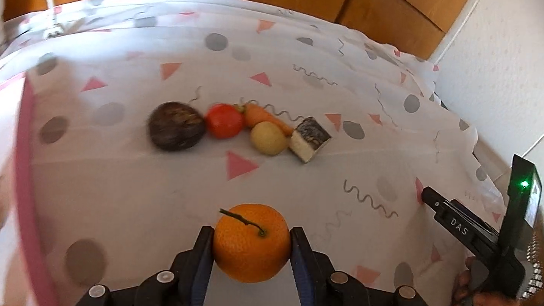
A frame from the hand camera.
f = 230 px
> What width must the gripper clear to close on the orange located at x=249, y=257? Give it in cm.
3.6 cm
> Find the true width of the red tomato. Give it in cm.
3.0 cm
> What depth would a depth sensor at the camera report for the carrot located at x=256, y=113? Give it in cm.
19.3 cm
